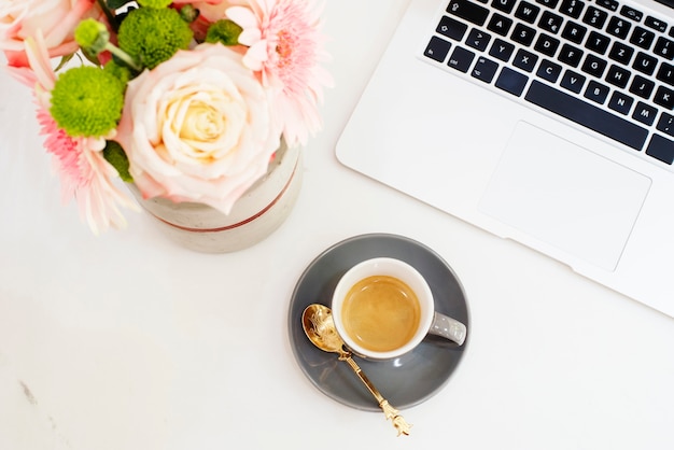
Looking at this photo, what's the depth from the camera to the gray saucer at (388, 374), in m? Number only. 0.646
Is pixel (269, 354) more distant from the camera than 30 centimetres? Yes.
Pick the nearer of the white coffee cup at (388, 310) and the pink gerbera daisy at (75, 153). pink gerbera daisy
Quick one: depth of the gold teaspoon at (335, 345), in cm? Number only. 64.4
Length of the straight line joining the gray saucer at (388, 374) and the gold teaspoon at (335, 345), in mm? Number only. 42
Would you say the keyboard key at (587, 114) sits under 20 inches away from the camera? No.
